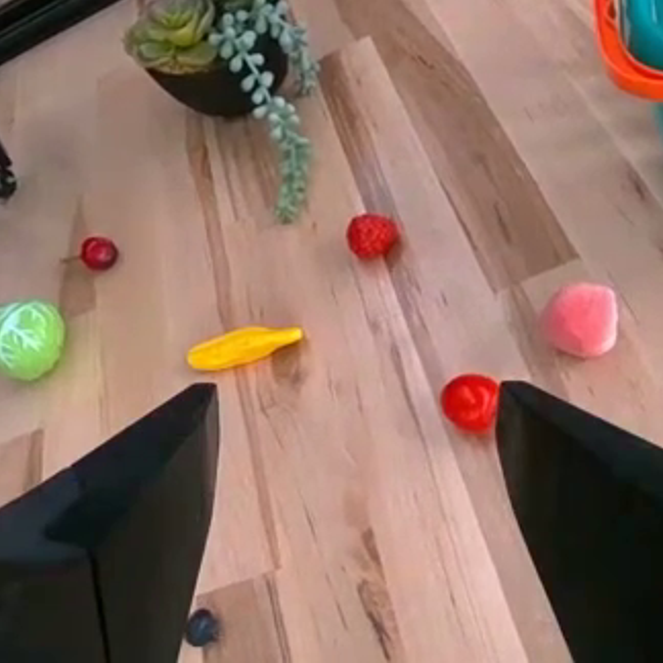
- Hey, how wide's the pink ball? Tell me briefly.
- Probably around 3.0cm.
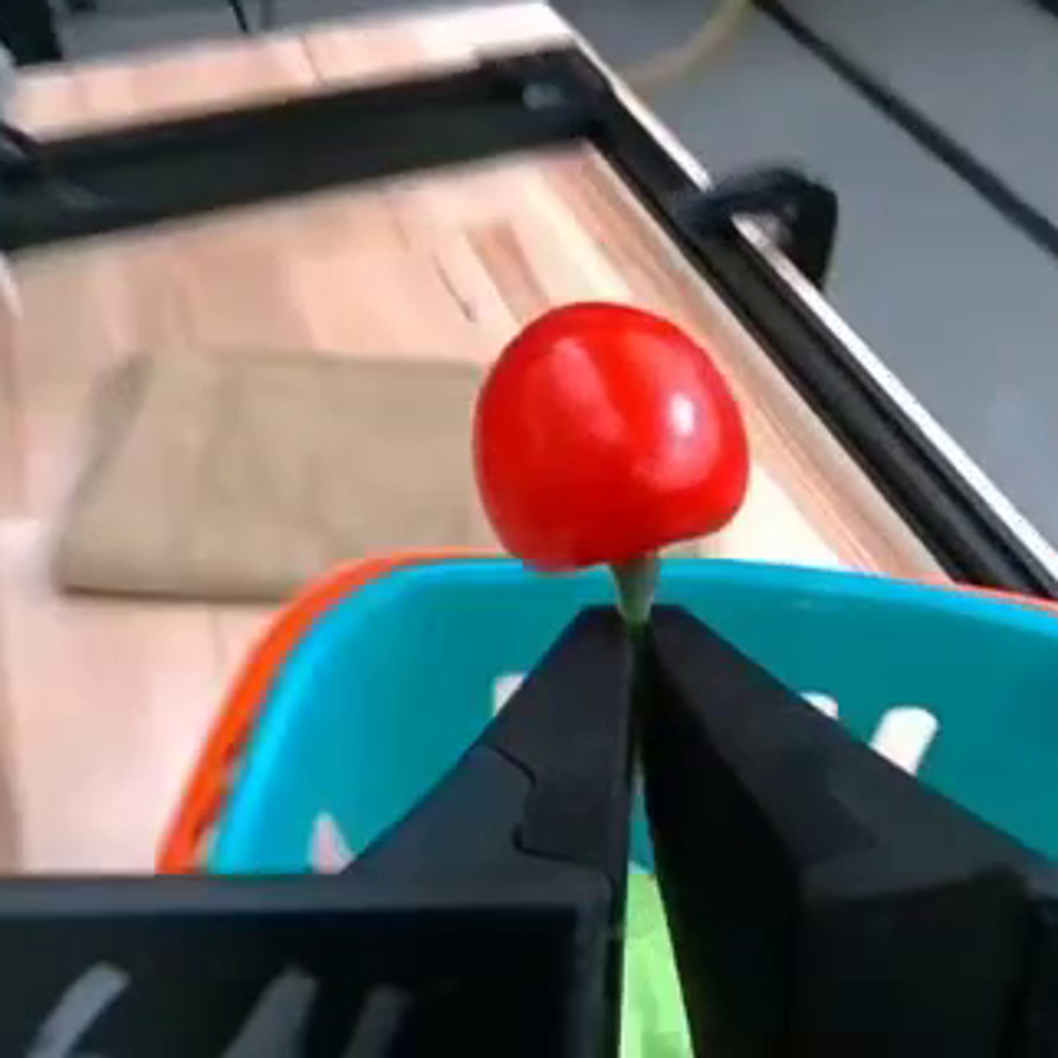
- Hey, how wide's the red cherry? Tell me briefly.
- Probably around 2.7cm.
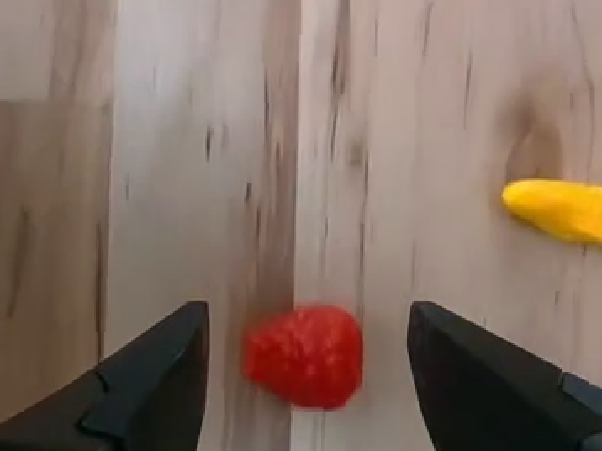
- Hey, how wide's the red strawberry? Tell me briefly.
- Probably around 2.7cm.
